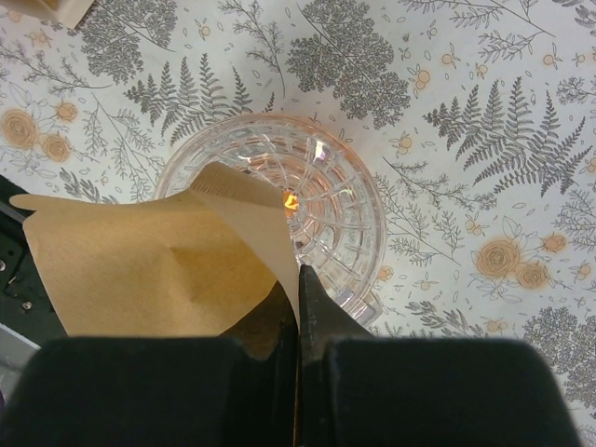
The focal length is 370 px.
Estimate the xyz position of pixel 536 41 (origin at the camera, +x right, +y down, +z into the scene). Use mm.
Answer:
(206, -163, 316)

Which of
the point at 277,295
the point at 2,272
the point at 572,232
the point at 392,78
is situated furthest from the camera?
the point at 2,272

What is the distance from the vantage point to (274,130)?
0.349m

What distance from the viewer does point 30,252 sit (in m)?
0.401

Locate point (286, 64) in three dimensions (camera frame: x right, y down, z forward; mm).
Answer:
(-14, -150, 334)

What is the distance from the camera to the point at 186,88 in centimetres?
34.5

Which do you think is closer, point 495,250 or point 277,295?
point 277,295

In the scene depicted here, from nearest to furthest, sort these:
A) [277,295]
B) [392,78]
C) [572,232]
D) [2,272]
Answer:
[277,295] → [392,78] → [572,232] → [2,272]

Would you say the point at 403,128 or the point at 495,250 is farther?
the point at 495,250

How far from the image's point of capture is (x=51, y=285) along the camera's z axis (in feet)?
0.481

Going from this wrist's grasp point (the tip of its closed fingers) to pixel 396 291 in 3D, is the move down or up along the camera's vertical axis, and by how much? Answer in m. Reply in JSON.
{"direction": "down", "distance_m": 0.048}

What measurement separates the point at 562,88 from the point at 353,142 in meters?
0.193

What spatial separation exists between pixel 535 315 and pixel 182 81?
1.420 ft

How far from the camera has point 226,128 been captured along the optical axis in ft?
1.155

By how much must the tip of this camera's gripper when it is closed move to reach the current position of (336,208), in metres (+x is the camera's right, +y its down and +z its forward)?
(0.036, -0.038, 0.210)

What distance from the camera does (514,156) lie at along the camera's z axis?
34.3cm

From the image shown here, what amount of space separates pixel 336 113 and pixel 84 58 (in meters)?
0.246

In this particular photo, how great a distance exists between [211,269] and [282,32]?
0.258 metres

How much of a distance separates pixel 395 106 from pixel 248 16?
15.6 cm

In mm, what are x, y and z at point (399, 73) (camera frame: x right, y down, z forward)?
(89, -140, 330)

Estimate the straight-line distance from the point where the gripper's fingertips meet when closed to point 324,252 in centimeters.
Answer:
22.5

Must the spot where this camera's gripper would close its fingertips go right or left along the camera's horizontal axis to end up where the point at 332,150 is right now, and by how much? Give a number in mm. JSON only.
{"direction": "right", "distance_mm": 32}

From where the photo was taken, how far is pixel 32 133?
36.6 centimetres

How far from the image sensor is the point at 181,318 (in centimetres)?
15.3

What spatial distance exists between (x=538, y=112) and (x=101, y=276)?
373mm

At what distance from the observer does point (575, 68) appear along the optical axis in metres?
0.320
